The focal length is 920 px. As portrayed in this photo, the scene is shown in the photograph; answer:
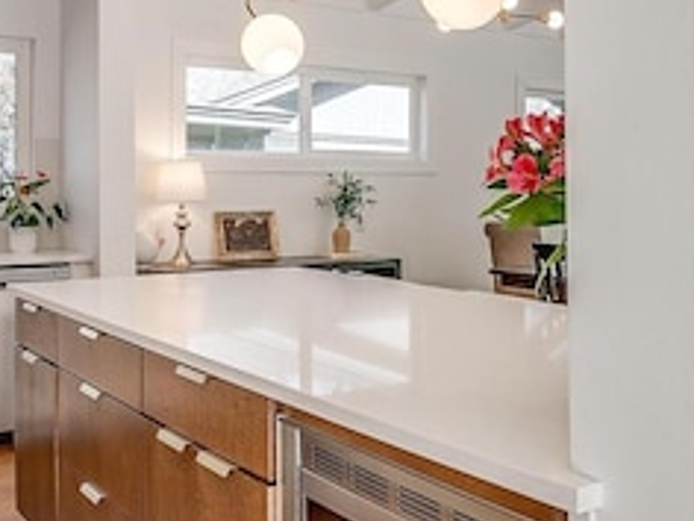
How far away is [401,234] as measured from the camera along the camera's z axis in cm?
649

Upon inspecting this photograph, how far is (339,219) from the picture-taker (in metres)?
6.13

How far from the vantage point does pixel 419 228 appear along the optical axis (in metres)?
6.59

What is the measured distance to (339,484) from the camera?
4.86 ft

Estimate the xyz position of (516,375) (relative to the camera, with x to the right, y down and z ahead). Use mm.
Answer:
(302, 200, 1607)

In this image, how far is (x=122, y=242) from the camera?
4.83 metres

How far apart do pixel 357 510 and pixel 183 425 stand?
2.07 feet

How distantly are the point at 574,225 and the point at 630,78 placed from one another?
178 millimetres

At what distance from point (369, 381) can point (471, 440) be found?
413mm

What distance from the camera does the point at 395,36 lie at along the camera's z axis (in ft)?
20.9

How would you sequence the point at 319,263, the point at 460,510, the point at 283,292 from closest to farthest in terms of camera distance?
the point at 460,510, the point at 283,292, the point at 319,263

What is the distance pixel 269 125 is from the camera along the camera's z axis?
6019mm

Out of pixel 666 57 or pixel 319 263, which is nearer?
pixel 666 57

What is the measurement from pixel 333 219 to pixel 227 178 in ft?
2.55

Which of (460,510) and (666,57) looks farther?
(460,510)

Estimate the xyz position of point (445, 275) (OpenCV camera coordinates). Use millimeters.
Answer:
(747, 102, 6736)

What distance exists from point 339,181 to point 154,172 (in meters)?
1.23

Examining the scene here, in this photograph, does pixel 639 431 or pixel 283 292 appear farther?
pixel 283 292

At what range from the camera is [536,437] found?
1197mm

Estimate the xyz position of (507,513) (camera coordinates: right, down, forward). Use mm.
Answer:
(200, 307, 1127)

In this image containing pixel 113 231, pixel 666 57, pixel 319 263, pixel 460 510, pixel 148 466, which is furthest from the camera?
pixel 319 263

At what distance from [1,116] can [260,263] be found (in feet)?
5.25

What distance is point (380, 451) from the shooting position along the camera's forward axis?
138 cm
